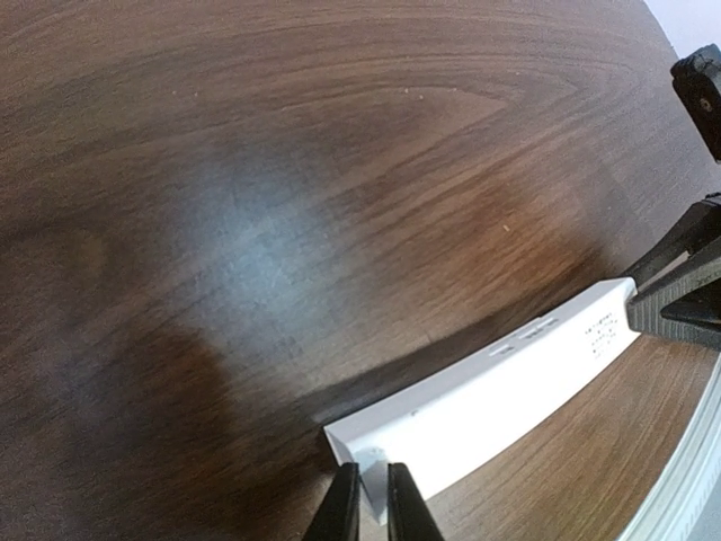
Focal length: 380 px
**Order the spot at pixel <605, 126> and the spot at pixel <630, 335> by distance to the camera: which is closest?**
the spot at pixel <630, 335>

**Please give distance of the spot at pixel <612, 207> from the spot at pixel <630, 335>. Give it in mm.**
86 mm

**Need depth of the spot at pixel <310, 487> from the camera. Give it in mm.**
110 mm

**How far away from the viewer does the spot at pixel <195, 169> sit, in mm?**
108 mm

